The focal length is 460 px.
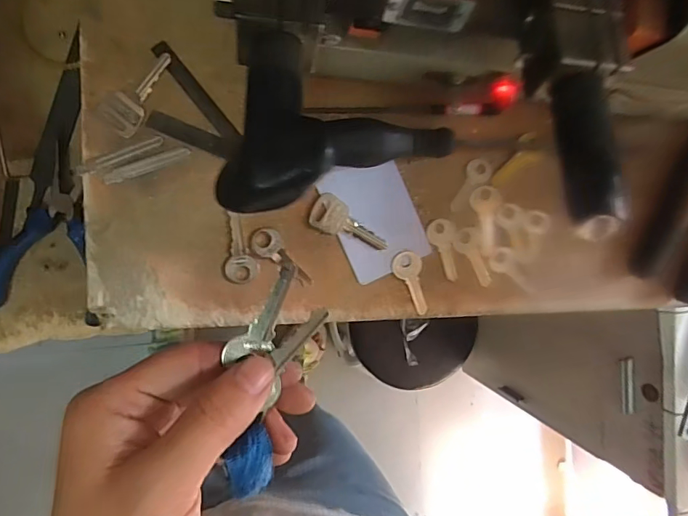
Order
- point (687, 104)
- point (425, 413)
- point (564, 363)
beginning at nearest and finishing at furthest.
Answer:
point (687, 104) < point (564, 363) < point (425, 413)

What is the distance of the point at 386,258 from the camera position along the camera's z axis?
0.989 feet

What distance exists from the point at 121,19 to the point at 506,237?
277mm

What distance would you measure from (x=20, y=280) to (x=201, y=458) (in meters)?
0.33

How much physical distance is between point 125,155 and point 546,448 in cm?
140.4

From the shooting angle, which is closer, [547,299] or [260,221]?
[260,221]

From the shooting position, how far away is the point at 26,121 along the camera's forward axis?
382 millimetres

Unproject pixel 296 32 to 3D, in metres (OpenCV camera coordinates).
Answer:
(-0.016, -0.078, 0.158)

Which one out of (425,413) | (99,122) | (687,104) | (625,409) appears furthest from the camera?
(425,413)

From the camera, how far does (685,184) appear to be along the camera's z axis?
0.34 m

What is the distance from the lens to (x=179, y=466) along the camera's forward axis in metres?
0.14

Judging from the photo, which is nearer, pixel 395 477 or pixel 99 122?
pixel 99 122

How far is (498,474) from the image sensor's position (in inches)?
52.43

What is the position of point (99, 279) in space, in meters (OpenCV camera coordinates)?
(-0.148, 0.013, 0.270)

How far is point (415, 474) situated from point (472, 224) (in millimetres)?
1138

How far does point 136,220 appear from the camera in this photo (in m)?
0.27

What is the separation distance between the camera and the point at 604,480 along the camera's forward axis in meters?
1.26

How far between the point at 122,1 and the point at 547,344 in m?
0.76

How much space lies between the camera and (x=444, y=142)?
11.24 inches

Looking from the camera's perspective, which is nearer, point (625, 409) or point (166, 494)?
point (166, 494)

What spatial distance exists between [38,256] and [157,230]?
182 mm

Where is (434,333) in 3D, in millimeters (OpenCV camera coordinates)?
(189, 159, 969)

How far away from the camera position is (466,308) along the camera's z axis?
317 mm
